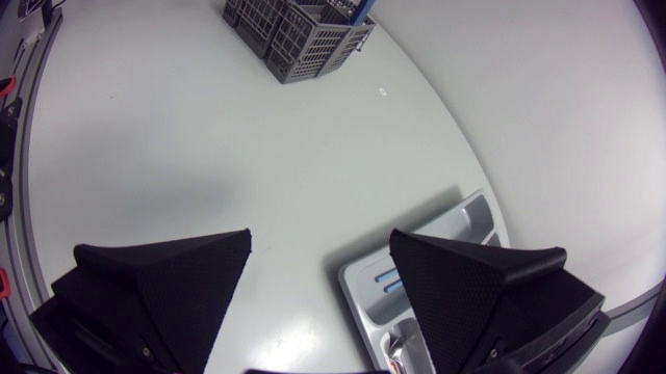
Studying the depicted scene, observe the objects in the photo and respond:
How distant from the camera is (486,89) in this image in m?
0.502

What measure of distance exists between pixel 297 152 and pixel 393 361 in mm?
307

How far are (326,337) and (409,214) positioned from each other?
0.219m

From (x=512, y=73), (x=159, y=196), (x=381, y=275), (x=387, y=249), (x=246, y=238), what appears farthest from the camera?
(x=512, y=73)

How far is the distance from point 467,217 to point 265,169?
0.408 m

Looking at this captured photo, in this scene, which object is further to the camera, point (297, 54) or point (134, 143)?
point (297, 54)

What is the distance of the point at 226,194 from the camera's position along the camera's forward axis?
23.3cm

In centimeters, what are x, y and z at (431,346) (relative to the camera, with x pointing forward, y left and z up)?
(6.2, -3.9, -6.2)

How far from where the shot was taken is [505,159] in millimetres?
524

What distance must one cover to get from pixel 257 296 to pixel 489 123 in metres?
0.673

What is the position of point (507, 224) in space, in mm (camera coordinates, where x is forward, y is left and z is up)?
(562, -571, -155)

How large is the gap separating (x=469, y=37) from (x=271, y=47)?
0.537 meters

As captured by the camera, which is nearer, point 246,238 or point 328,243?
point 246,238

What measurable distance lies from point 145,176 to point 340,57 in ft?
1.077

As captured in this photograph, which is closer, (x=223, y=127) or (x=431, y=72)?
(x=223, y=127)

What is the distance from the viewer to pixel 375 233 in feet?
0.991

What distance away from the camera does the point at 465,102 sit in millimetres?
564

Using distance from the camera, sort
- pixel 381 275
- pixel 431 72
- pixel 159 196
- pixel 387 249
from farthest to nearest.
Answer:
pixel 431 72, pixel 381 275, pixel 387 249, pixel 159 196

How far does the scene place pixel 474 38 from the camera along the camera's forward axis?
0.466m

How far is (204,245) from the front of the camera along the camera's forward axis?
65 millimetres

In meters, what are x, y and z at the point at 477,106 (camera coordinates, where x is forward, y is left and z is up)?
(0.541, -0.429, 0.192)

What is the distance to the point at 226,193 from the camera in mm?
234

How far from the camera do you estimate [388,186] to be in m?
0.349
